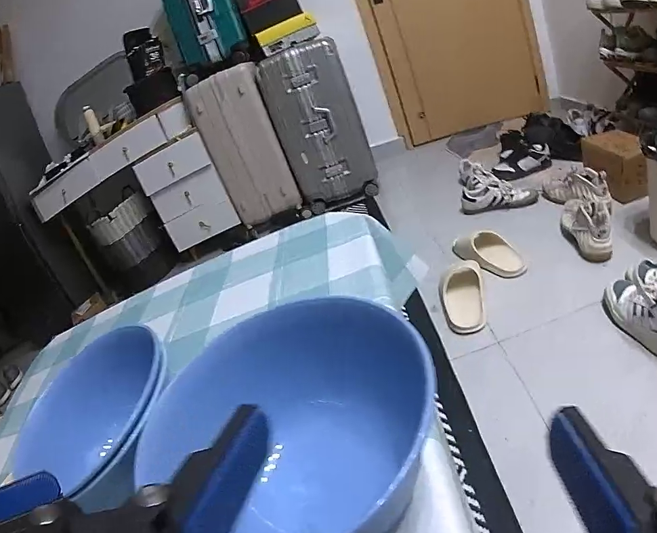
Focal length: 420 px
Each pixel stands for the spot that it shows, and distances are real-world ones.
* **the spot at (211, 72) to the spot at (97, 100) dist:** 0.90 m
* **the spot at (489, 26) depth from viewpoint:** 2.14 m
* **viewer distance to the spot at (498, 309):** 1.06 m
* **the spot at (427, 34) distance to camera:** 2.18 m
